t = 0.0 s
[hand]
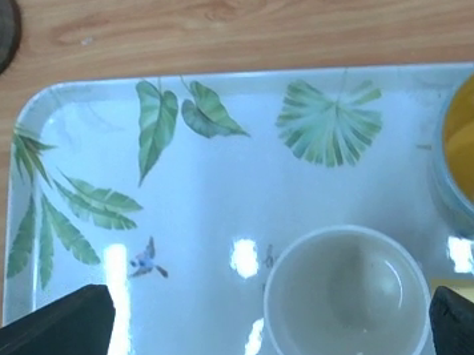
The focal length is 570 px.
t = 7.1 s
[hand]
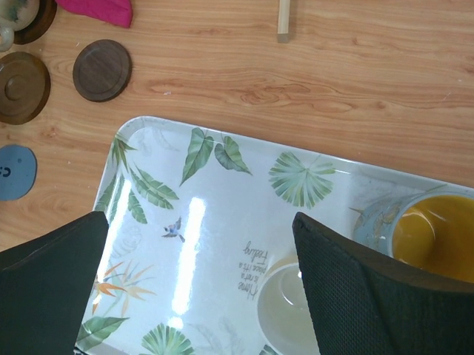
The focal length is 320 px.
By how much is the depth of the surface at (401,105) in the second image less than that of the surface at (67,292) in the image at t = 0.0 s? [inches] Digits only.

2.5

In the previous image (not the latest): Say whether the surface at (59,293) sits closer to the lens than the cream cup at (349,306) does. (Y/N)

N.

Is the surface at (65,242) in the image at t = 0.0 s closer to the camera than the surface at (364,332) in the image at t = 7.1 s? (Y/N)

N.

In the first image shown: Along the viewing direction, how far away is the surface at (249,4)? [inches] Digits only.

16.7

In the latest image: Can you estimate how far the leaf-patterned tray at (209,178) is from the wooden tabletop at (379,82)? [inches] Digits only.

8.9

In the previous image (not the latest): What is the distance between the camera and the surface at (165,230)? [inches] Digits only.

16.3

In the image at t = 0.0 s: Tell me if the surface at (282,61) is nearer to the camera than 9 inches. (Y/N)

N.

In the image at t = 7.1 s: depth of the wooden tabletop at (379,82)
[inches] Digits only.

14.9

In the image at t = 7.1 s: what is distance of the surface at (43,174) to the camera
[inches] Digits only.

17.0

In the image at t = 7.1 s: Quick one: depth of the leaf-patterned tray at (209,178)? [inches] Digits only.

15.3

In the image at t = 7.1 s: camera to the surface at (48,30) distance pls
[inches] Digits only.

17.8

